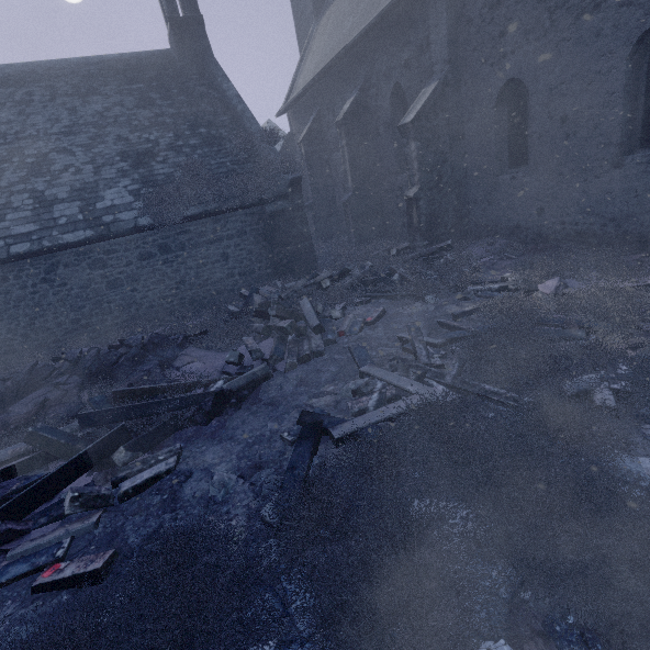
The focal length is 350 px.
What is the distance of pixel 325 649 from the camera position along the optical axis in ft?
7.22

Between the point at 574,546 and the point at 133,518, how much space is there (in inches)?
155

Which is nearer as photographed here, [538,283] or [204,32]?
[538,283]

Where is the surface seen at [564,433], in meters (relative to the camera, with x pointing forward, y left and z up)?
(3.45, -2.34, -1.05)

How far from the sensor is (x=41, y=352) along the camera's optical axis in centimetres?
906

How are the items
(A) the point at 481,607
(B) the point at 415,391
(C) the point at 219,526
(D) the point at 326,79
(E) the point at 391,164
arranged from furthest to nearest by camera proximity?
(D) the point at 326,79
(E) the point at 391,164
(B) the point at 415,391
(C) the point at 219,526
(A) the point at 481,607

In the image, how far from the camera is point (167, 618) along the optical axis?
7.85 feet

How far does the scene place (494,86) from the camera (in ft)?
28.4

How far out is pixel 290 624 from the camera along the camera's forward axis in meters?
2.46

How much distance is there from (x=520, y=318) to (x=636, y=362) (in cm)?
141

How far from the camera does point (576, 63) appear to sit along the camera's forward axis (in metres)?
6.94

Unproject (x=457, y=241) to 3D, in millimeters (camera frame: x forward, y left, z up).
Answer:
(10590, -3981, 2528)

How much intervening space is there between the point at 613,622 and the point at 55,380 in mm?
8093

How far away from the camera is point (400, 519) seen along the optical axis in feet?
8.54

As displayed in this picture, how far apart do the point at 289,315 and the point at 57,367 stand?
4722 mm

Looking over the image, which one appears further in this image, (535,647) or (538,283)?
(538,283)

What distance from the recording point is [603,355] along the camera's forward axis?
13.3ft

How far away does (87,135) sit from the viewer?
11022 mm

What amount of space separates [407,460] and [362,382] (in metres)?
1.65

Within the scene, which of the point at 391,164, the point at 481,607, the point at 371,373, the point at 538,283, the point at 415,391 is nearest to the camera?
the point at 481,607

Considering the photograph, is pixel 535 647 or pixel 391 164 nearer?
pixel 535 647

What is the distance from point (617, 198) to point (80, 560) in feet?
33.2

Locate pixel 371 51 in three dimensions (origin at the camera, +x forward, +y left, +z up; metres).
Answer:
(11.84, -1.58, 9.25)
